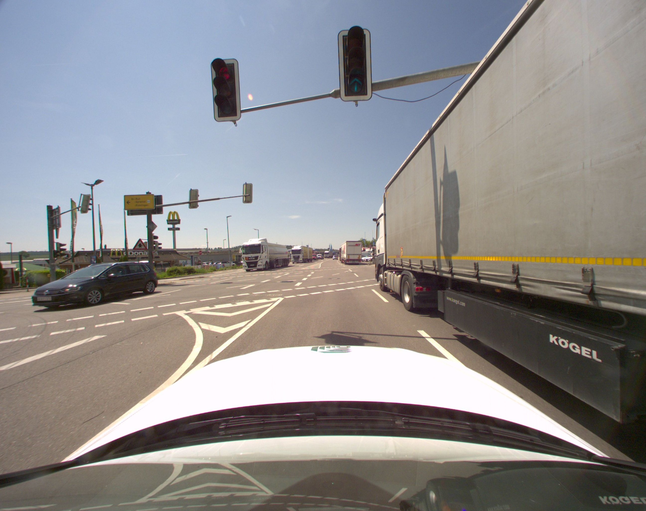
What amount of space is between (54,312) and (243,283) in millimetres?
7521

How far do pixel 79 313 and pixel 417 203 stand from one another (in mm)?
10303

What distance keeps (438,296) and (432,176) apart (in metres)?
2.58

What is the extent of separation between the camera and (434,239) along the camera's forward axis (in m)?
4.67

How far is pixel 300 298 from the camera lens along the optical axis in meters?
8.71

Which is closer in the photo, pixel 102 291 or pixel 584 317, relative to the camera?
pixel 584 317

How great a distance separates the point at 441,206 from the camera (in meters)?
4.42

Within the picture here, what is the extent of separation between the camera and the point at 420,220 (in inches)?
212

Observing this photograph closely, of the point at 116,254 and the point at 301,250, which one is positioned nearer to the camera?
the point at 116,254

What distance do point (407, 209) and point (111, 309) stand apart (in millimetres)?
9789

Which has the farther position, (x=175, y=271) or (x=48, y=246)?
(x=175, y=271)

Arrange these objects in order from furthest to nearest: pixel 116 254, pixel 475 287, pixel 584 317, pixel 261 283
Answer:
pixel 116 254
pixel 261 283
pixel 475 287
pixel 584 317

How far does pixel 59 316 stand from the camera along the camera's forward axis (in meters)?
7.06

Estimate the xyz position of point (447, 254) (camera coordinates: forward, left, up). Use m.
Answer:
(4.12, -2.05, 0.00)

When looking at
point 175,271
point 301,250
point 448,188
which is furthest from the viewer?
point 301,250

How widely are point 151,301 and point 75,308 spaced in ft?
7.71

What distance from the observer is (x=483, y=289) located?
4.18 meters

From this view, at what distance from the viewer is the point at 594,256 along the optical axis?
188 cm

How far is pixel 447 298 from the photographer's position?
15.6 feet

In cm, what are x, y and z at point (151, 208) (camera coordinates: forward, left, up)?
(1624, 1183, 303)

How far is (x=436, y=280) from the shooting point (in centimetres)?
568

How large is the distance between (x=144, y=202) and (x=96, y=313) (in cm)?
1141

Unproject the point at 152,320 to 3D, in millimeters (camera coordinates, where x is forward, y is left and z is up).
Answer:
(5977, 4322, -1618)
